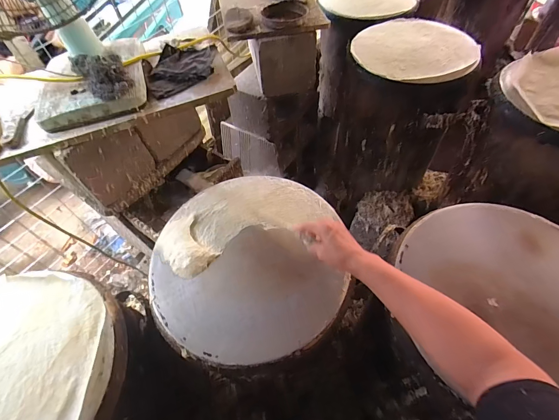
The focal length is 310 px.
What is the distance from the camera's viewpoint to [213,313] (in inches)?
21.15

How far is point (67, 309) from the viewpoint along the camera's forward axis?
55.7 cm

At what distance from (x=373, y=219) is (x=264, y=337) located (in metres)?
0.793

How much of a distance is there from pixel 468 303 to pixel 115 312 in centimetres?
61.1

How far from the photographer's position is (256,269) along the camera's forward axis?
1.885 ft

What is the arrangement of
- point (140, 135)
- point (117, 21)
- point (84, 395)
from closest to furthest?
point (84, 395) → point (140, 135) → point (117, 21)

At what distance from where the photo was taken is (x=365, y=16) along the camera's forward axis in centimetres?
113.7

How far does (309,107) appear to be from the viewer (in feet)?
4.599

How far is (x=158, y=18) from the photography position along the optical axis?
7.740 ft

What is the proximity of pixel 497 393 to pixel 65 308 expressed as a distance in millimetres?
646

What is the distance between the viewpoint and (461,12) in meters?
1.518

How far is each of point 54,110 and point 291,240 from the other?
571 mm

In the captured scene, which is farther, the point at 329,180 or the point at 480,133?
the point at 329,180

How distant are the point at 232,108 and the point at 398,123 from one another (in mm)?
608

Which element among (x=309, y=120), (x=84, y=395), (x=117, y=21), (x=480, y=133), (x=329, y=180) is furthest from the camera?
(x=117, y=21)

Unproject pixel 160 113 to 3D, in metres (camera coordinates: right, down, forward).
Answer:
(-0.267, -0.216, 0.700)

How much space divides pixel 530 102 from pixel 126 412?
1.114m

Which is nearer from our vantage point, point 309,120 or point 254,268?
point 254,268

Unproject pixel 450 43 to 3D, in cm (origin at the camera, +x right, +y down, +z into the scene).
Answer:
(50.6, -49.1, 92.4)

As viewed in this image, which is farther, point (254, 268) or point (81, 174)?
point (81, 174)

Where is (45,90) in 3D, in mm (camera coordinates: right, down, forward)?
(-523, -266, 698)

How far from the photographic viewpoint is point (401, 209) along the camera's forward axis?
1.175 metres

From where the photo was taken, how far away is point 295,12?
3.055 ft
